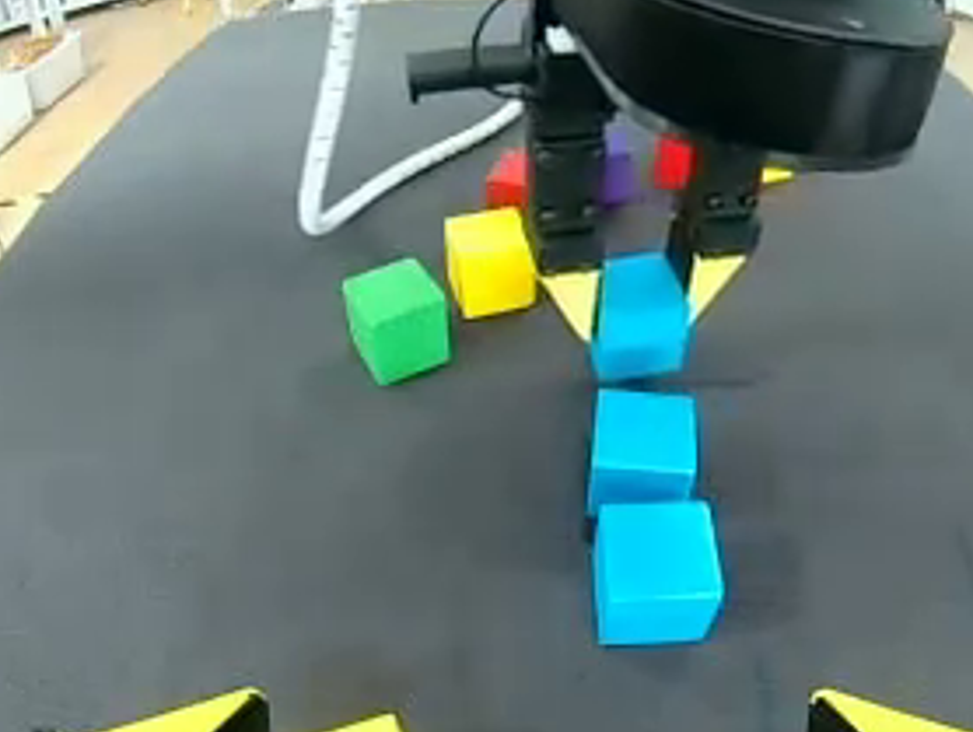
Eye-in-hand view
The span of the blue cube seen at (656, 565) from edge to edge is 32 mm.
